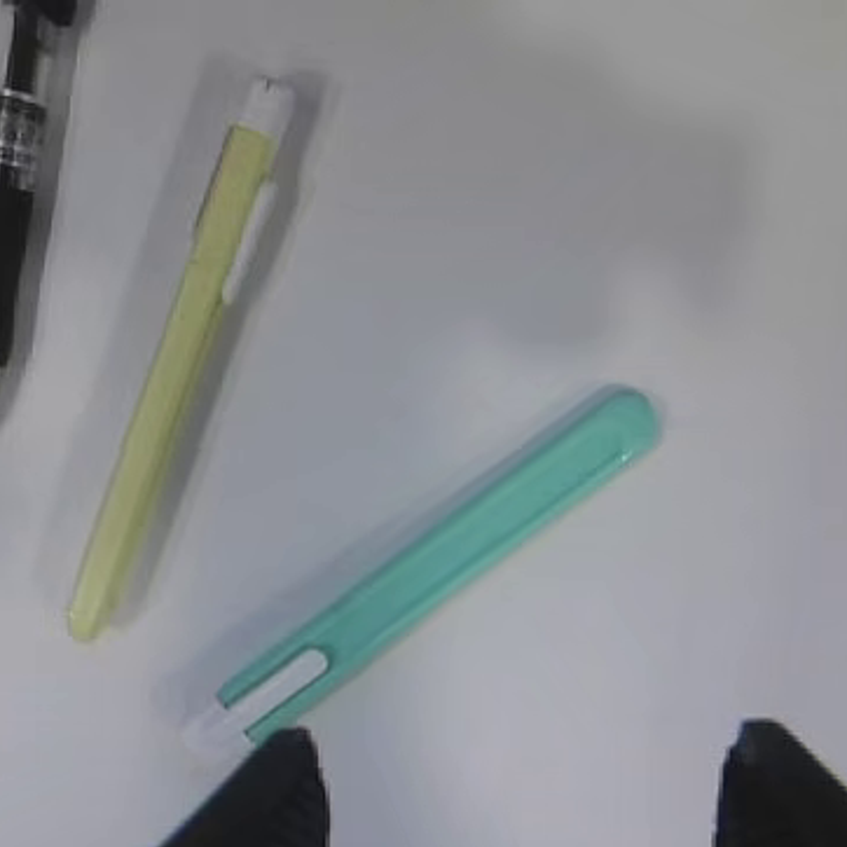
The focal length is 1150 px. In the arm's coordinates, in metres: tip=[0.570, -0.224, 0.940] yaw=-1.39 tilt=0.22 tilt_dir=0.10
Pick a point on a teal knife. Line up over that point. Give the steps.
Teal knife: at (441, 565)
Spot straight below the gripper: (492, 501)
Gap right in the picture ≈ -0.012 m
Gap up in the picture ≈ -0.014 m
Picture right, in the arm's axes = (cos(yaw), sin(yaw)) = (cos(-1.39), sin(-1.39)) = (0.180, -0.984)
Picture up, in the arm's axes = (-sin(yaw), cos(yaw)) = (0.984, 0.180)
Move = gap right × picture right + gap up × picture up = -0.012 × (0.180, -0.984) + (-0.014) × (0.984, 0.180) = (-0.016, 0.009) m
New position = tip + move = (0.570, -0.224) + (-0.016, 0.009) = (0.554, -0.215) m
Distance to move = √((-0.016)² + 0.009²) = 0.018 m
Lined up to begin with (within 0.02 m)? 0.018 < 0.02, so yes
